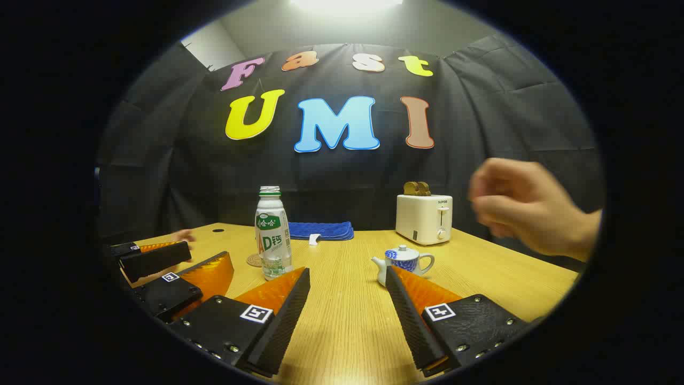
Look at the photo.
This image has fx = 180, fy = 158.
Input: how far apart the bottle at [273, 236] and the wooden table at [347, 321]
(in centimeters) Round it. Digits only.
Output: 19
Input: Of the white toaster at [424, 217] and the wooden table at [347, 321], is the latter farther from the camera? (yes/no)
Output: no
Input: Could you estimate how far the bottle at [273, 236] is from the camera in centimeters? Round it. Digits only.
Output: 26
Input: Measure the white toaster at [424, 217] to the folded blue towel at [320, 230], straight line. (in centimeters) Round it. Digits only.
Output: 36
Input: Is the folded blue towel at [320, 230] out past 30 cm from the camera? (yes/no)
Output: yes
